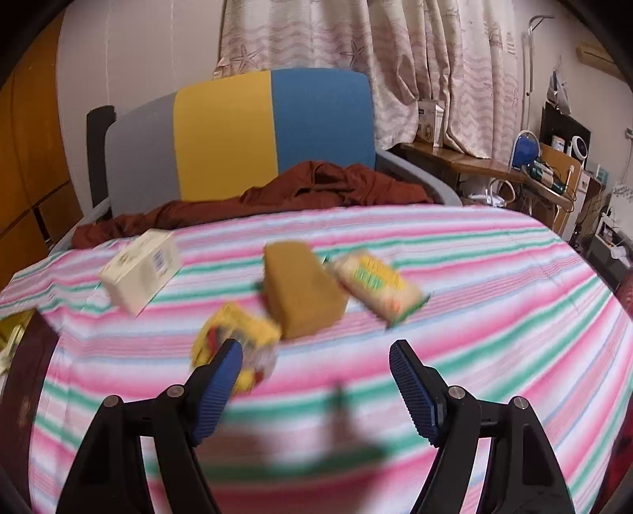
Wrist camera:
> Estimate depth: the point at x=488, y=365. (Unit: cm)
Approximately 16.2 cm
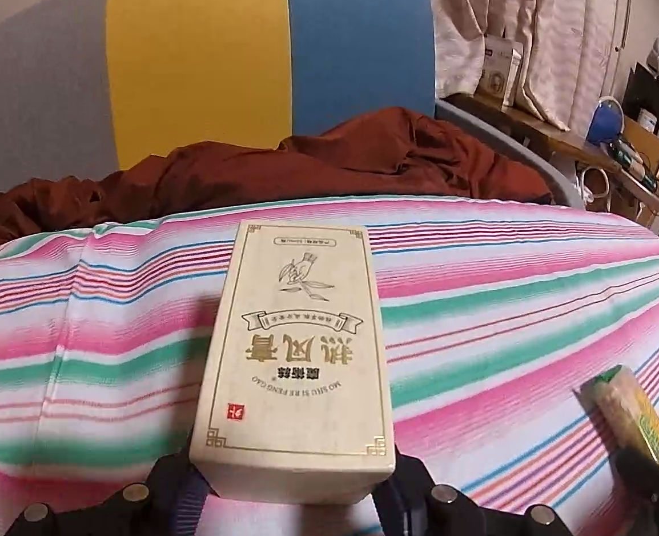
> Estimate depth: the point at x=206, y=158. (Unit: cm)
Approximately 26.2 cm
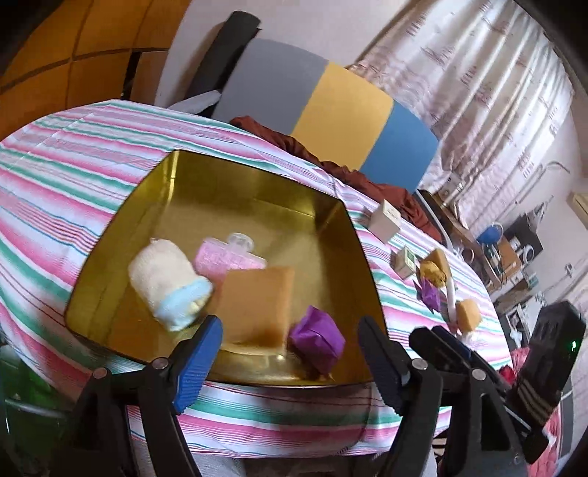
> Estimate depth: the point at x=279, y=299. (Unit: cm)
Approximately 15.9 cm
